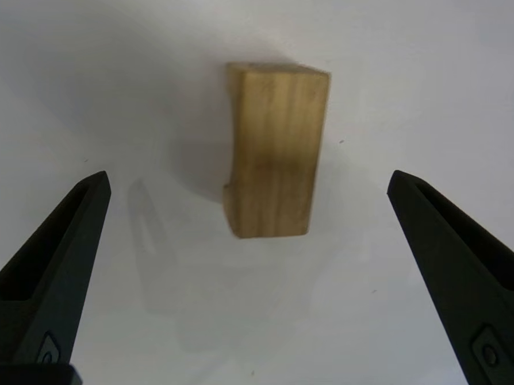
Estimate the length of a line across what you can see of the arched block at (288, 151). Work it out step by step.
True size ≈ 3.0 cm
Opposite edges: (233, 150), (319, 152)
Apparent size = √((319 - 233)² + (152 - 150)²) = 86 px
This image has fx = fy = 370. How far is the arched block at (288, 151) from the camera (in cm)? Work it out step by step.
Depth = focal length × true size / apparent size = 370 × 3.0 / 86 = 12.9 cm
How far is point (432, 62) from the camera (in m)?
0.156
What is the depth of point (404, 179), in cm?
11.5
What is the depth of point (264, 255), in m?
0.183
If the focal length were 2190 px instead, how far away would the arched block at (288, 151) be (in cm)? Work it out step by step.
Depth = focal length × true size / apparent size = 2190 × 3.0 / 86 = 76.4 cm
